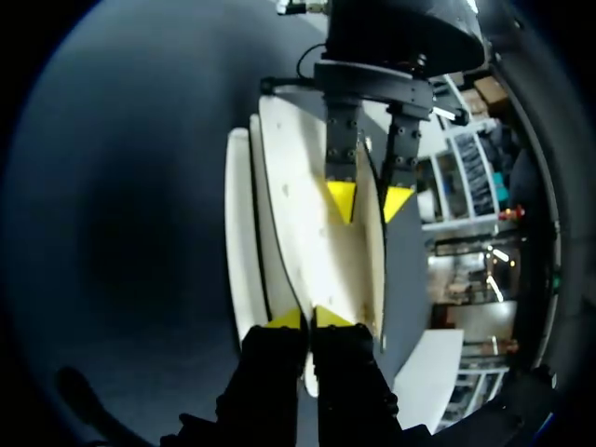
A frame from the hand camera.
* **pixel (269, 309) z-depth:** 0.13 meters.
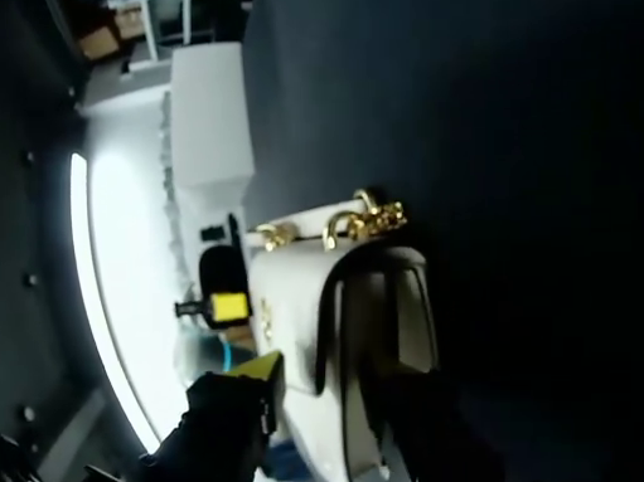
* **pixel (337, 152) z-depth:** 0.17 meters.
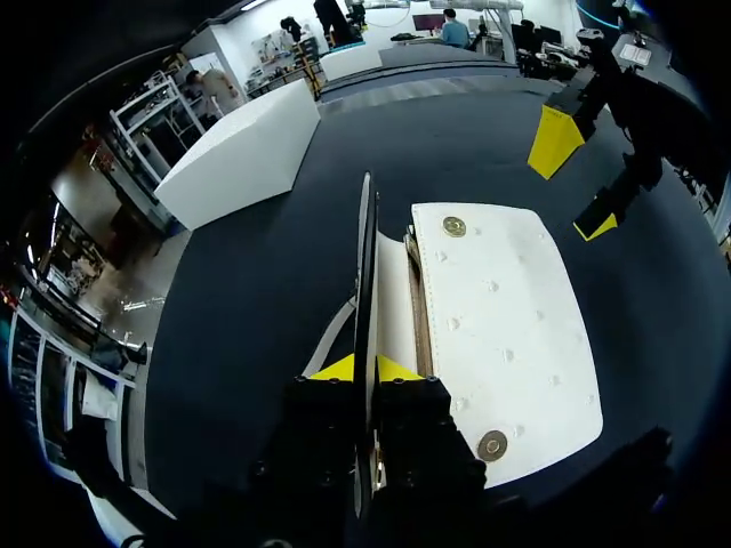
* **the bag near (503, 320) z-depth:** 0.13 meters.
